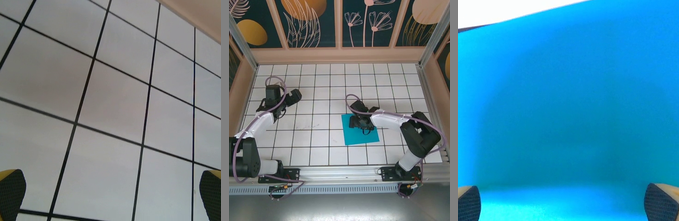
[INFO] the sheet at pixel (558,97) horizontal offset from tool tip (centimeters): left: 0.2
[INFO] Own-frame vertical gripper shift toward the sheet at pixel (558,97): up
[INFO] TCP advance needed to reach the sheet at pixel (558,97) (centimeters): 2.3
